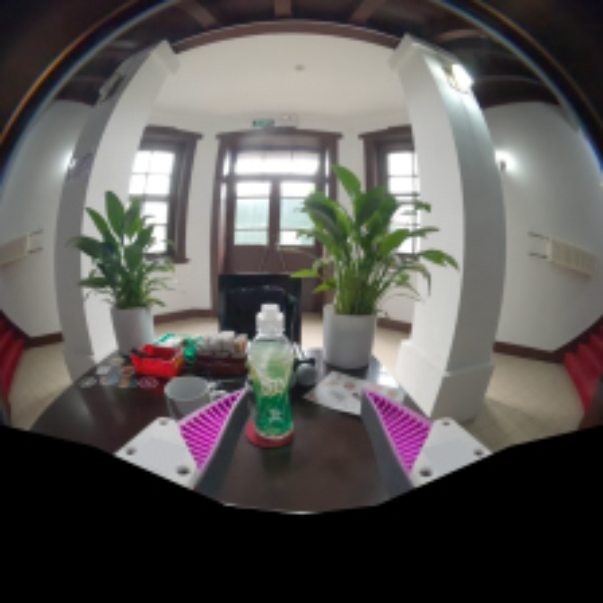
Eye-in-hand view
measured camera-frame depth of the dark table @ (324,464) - 12.1 inches.
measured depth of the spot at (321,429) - 15.6 inches.
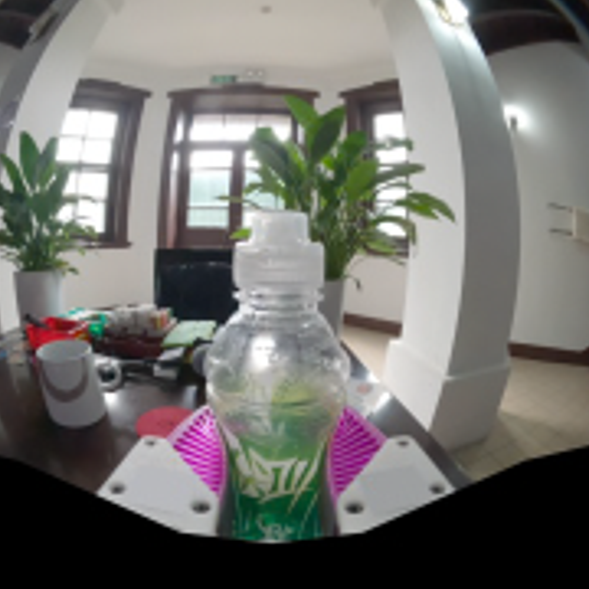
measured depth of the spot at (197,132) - 129.3 inches.
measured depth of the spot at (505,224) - 38.1 inches.
